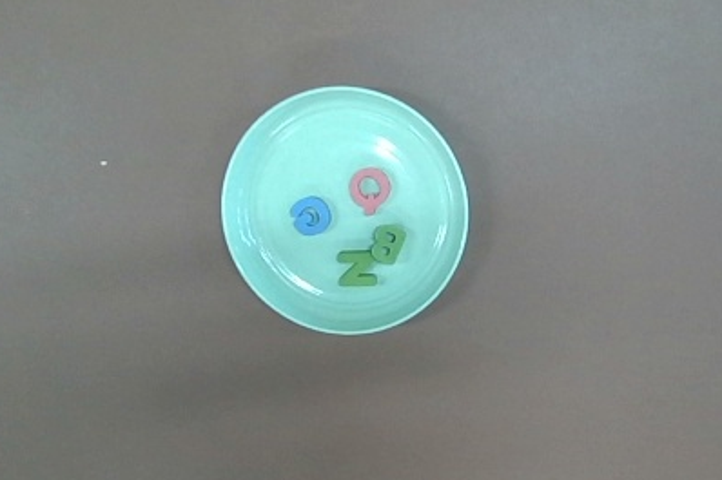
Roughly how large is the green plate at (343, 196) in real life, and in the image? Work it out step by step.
True span ≈ 19.9 cm
Opposite edges: (257, 121), (434, 298)
Span in the image = √((434 - 257)² + (298 - 121)²) = 250 px
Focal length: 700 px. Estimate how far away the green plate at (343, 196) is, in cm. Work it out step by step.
Depth = focal length × true span / span in the image = 700 × 19.9 / 250 = 55.7 cm
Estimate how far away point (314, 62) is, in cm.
55.8
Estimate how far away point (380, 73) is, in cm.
55.9
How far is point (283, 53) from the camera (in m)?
0.56
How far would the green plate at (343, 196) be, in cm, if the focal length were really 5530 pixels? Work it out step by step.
Depth = focal length × true span / span in the image = 5530 × 19.9 / 250 = 440.2 cm
